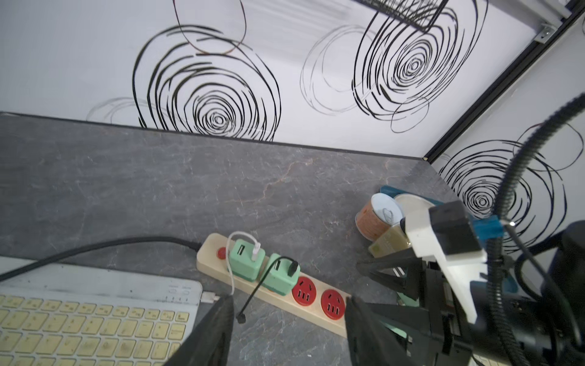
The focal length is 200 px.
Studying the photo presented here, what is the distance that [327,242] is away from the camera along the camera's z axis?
391 millimetres

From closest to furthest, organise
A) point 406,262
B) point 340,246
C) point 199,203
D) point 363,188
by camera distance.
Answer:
point 406,262 < point 199,203 < point 340,246 < point 363,188

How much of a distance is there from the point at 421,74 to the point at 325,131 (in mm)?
282

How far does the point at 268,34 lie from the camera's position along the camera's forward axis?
405mm

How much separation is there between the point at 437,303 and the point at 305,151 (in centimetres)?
42.3

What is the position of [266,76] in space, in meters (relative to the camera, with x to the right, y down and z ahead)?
(-0.054, -0.229, 0.461)

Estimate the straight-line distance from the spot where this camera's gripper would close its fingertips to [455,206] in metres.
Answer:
0.156

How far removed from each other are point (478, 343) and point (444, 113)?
0.676 metres

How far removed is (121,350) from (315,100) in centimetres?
54.0

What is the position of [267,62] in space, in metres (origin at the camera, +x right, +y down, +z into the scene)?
(-0.050, -0.247, 0.441)

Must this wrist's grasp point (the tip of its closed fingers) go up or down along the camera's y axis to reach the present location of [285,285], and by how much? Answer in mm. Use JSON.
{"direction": "down", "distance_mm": 61}

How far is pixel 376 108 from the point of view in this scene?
23.02 inches

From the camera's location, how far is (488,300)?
177 mm

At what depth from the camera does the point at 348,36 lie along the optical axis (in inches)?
17.28

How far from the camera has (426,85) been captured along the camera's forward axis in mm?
569

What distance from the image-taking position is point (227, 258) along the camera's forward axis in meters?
0.254

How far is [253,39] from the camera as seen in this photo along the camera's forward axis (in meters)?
0.406

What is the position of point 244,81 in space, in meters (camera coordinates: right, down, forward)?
(-0.103, -0.216, 0.458)

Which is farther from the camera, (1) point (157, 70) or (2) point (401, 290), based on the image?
(1) point (157, 70)

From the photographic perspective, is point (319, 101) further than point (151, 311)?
Yes

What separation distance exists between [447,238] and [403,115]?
0.567 metres

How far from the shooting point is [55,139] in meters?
0.352

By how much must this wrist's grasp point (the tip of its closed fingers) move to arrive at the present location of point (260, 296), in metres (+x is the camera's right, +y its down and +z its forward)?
(-0.042, 0.094, 0.190)

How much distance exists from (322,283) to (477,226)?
207 mm

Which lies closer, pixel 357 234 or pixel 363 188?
pixel 357 234

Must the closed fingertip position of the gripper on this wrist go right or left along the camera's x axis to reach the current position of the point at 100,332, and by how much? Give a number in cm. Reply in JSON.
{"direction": "left", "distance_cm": 20.6}

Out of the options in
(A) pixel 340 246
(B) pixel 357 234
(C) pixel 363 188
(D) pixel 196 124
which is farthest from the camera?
(C) pixel 363 188
